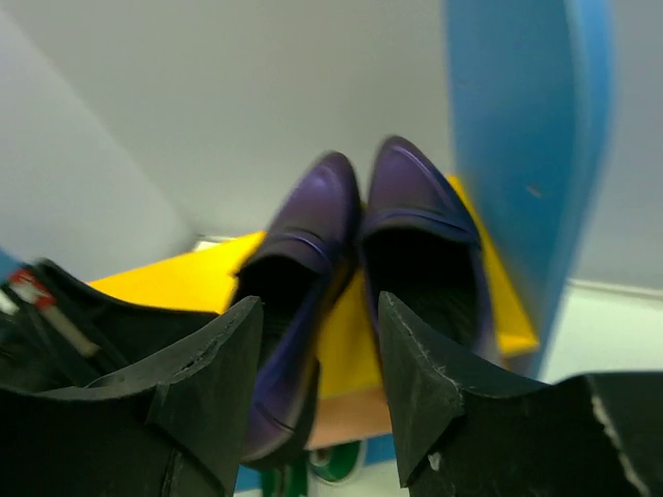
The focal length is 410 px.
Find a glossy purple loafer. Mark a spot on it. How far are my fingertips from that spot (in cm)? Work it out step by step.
Where the fingertips would meet: at (319, 304), depth ≈ 14.9 cm
Glossy purple loafer: at (303, 264), depth ≈ 29.0 cm
Forward = object depth − fingertip depth = 29.0 − 14.9 = 14.1 cm
Right of the fingertips ≈ -1.6 cm
Down from the fingertips ≈ -1.0 cm
Total distance = √(forward² + right² + down²) = √(14.1² + (-1.6)² + (-1.0)²) = 14.2 cm
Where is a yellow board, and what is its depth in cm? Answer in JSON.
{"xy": [194, 282], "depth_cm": 43.9}
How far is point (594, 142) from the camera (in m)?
0.168
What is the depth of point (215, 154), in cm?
68.8
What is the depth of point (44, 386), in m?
0.176
